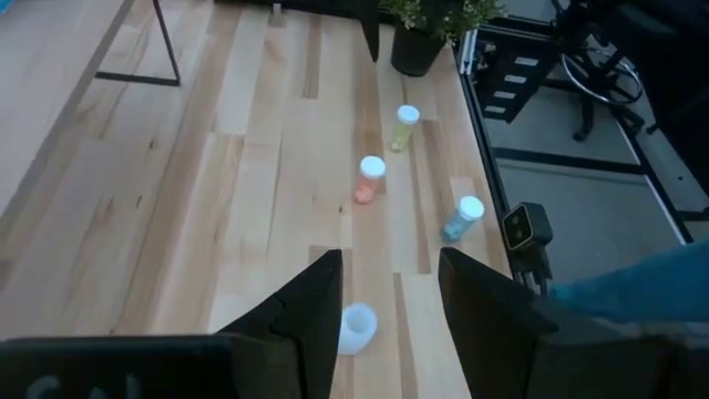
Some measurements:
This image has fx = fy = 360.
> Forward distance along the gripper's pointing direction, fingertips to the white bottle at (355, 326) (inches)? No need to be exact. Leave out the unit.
6
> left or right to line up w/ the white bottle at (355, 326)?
left
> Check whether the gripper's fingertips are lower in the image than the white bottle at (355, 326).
no
